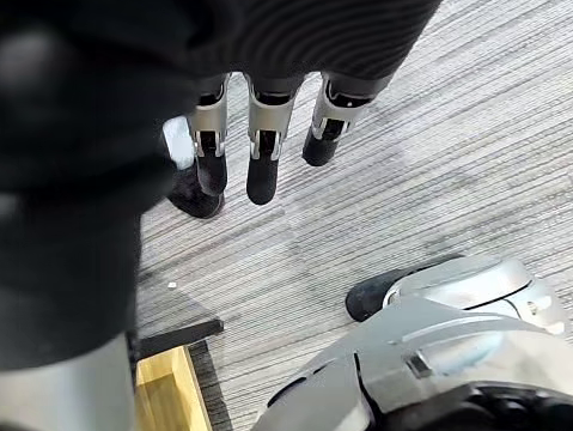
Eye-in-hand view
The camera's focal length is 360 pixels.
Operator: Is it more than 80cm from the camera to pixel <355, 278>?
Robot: no
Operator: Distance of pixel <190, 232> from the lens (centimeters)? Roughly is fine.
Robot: About 65cm from the camera.
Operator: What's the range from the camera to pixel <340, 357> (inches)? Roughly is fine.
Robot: Its depth is about 6in.
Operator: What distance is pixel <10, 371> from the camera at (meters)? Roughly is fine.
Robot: Depth: 0.05m.
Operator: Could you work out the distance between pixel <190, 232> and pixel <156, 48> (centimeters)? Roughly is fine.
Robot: 63cm or so.
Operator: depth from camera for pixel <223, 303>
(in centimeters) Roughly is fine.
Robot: 62cm or so.
